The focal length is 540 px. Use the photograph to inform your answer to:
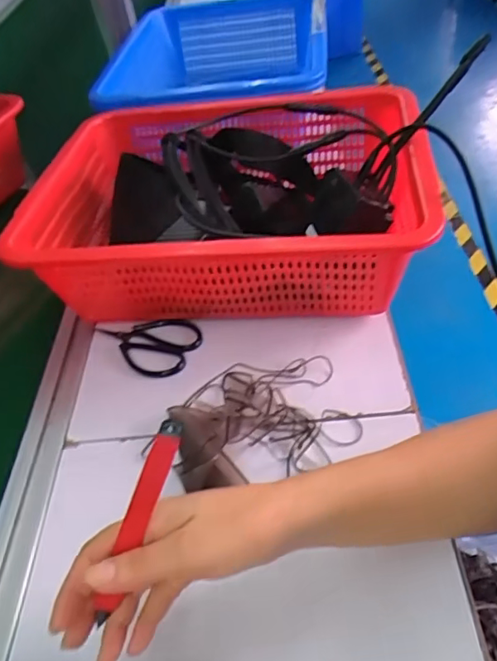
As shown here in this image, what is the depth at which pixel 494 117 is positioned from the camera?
209.9cm

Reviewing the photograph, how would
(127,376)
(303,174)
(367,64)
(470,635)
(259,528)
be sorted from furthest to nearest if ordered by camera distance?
(367,64), (303,174), (127,376), (470,635), (259,528)

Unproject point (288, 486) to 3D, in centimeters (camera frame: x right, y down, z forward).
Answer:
(2.3, 9.0, 31.1)

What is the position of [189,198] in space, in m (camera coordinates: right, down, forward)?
(-0.061, -0.136, 0.565)

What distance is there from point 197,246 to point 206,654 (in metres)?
0.297

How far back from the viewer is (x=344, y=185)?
545mm

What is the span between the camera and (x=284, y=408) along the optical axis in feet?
1.511

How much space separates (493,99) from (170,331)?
2139mm

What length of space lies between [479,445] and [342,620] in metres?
0.145

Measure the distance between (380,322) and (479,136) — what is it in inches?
72.36

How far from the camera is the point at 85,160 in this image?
661 millimetres

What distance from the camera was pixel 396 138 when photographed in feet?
1.718

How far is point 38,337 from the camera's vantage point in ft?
2.490

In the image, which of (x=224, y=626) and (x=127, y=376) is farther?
(x=127, y=376)

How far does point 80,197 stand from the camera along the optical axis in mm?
607

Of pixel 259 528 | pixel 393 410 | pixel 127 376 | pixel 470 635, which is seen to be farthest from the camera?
pixel 127 376

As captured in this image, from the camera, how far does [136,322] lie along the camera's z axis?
57.2 centimetres

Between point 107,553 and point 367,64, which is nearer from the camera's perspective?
point 107,553

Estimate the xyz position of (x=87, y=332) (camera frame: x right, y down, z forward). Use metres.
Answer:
(-0.168, 0.002, 0.570)

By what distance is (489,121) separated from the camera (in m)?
2.089

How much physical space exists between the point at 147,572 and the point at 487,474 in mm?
210

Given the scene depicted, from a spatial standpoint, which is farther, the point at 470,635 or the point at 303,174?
the point at 303,174

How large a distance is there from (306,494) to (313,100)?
1.561 ft
